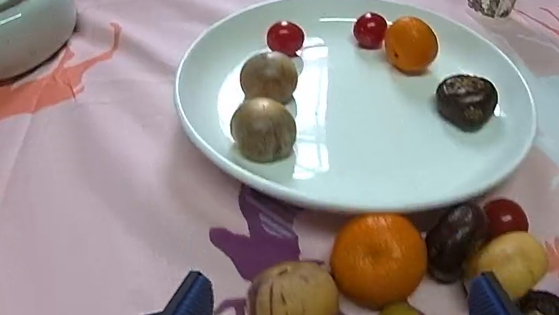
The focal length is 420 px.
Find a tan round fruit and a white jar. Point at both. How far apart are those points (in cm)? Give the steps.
Tan round fruit: pixel (291, 297), depth ~ 16.7 cm
White jar: pixel (20, 15), depth ~ 28.1 cm
Gap across the image ~ 33.2 cm
Depth gap = 28.1 - 16.7 = 11.4 cm
Distance = sqrt(gap across the image**2 + depth gap**2) = sqrt(33.2**2 + 11.4**2) = 35.1 cm
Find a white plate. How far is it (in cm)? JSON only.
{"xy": [374, 143], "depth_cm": 27.8}
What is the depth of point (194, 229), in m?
0.225
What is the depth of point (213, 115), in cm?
27.3
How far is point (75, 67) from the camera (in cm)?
31.8
